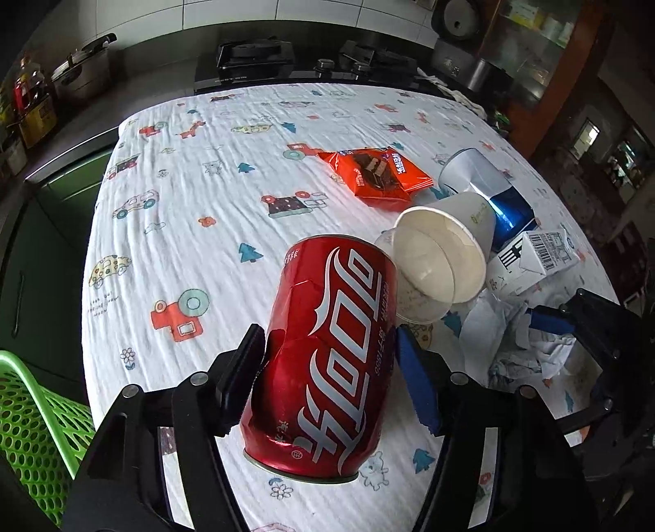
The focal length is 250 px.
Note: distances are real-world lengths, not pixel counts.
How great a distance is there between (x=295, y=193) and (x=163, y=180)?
0.14 m

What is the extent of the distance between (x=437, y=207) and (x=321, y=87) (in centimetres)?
38.5

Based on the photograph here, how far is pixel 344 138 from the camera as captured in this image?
285 mm

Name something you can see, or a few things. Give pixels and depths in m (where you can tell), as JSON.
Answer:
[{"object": "green basket", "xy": [32, 409]}, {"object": "dented red cola can", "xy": [335, 286], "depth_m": 0.104}, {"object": "white paper cup", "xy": [438, 253], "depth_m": 0.160}, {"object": "blue-white pouch", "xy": [483, 176], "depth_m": 0.205}, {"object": "cartoon-print tablecloth", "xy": [184, 172], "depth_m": 0.214}, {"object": "orange snack wrapper", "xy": [376, 172], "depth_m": 0.205}]

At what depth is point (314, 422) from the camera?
7.5cm

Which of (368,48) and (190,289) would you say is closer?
(190,289)

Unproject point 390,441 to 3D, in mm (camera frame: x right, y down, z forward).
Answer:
(38, 110, 126)

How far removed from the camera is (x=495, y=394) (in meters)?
0.06

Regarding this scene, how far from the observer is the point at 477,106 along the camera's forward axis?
0.59 m

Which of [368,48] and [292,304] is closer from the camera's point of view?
[292,304]

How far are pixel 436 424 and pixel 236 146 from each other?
293 millimetres

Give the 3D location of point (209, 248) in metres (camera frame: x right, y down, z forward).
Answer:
(-0.090, -0.012, 0.175)

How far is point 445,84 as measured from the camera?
2.199 feet

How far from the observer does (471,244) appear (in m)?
0.14

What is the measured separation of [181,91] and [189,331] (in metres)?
0.50

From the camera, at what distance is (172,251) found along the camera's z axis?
16.8cm

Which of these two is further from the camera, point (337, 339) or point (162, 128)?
point (162, 128)

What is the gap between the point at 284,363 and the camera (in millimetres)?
87
